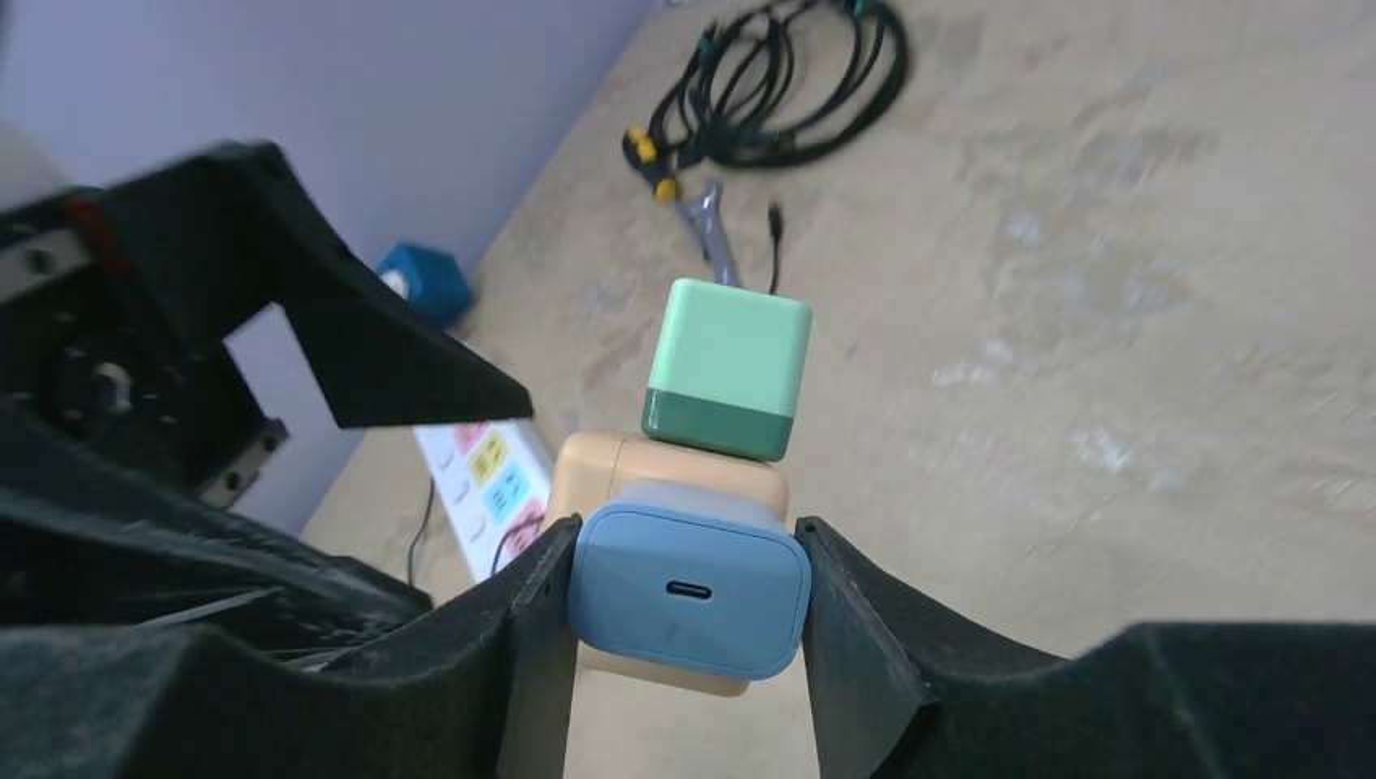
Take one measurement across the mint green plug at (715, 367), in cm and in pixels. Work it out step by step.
Real size: about 4.0 cm
Edges: (655, 355), (801, 385)
Apparent size = sqrt((801 - 655)^2 + (385 - 355)^2) = 149 px
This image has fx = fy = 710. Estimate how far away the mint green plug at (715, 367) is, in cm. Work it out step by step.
Distance from the camera = focal length * real size / apparent size = 710 * 4.0 / 149 = 19.1 cm
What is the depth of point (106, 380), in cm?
18.3
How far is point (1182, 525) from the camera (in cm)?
26.2
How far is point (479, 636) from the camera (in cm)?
8.0
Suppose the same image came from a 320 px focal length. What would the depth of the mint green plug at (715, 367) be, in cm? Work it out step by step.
Distance from the camera = focal length * real size / apparent size = 320 * 4.0 / 149 = 8.6 cm
